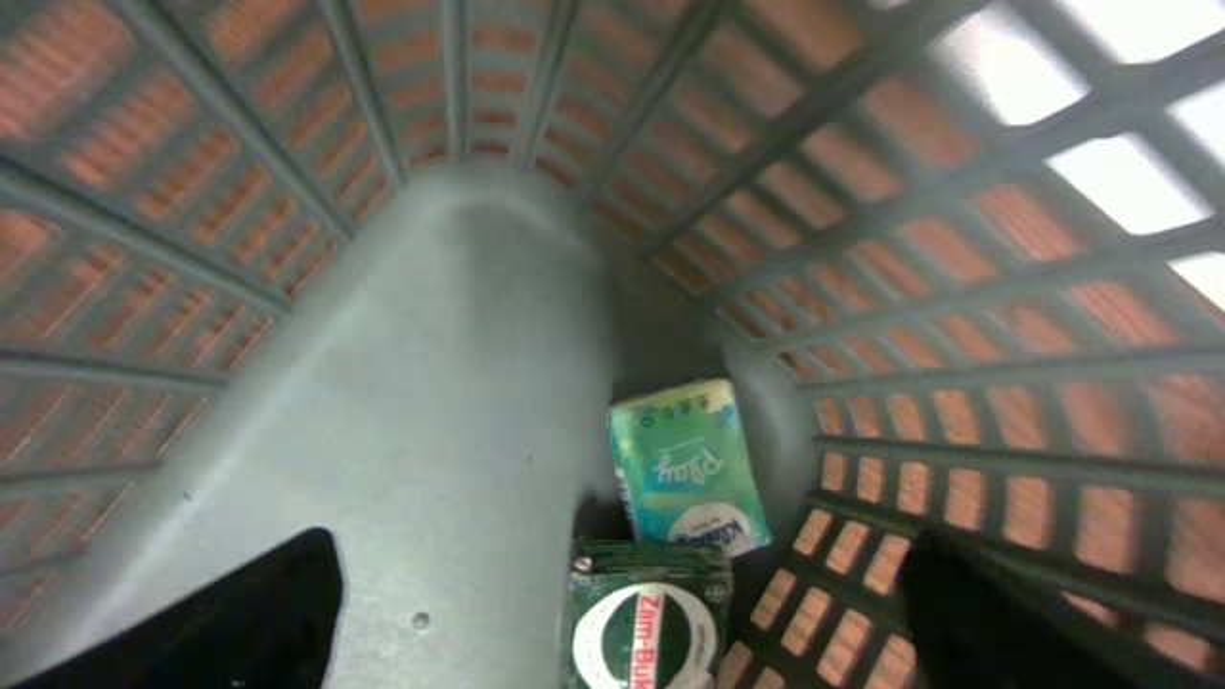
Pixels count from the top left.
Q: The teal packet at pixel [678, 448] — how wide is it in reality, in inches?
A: Around 2.2 inches across.
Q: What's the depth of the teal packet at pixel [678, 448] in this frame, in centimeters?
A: The camera is 26.1 centimeters from the teal packet at pixel [678, 448].
